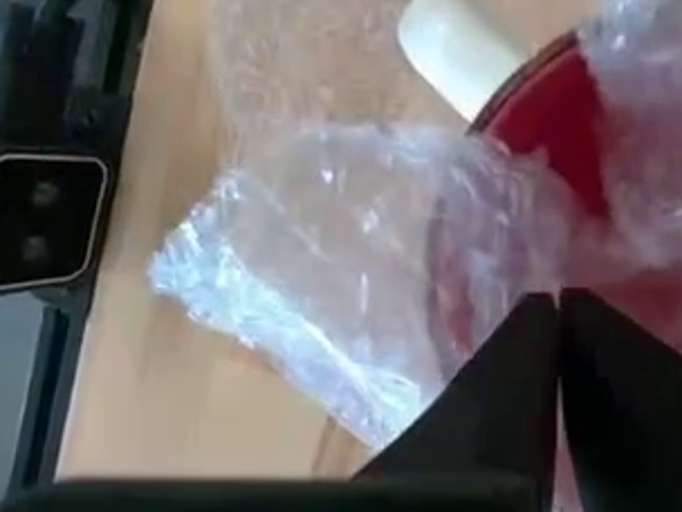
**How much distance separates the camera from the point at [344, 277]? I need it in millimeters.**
112 mm

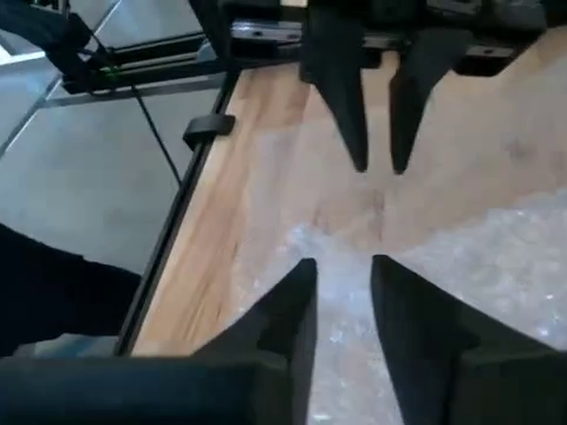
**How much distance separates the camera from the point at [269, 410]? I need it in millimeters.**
47 mm

